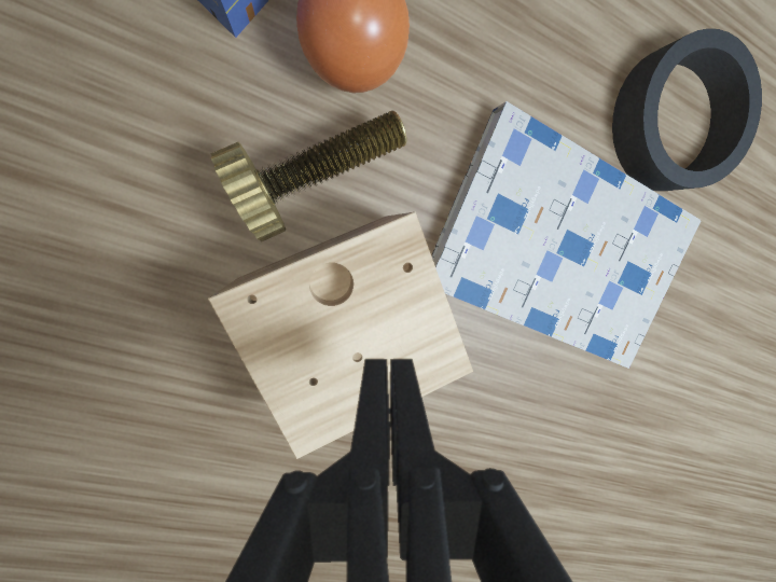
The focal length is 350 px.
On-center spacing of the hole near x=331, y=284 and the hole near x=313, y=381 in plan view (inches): 1.9 inches
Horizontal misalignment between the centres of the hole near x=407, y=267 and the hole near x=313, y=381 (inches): 2.7 inches
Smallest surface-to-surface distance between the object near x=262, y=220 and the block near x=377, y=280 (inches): 0.5 inches
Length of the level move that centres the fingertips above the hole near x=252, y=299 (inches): 2.3 inches
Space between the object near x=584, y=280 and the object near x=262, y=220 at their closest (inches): 1.9 inches
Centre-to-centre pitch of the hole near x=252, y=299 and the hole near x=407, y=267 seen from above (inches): 2.8 inches
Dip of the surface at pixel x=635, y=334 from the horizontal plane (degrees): 0 degrees
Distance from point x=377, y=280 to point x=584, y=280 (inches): 6.4 inches
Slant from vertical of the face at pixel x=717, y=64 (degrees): 0 degrees
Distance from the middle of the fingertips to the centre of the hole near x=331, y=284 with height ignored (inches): 1.4 inches
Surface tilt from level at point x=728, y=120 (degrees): 90 degrees
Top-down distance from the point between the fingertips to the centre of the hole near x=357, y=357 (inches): 0.3 inches
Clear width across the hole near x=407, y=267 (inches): 0.2 inches
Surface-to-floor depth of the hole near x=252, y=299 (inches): 0.3 inches
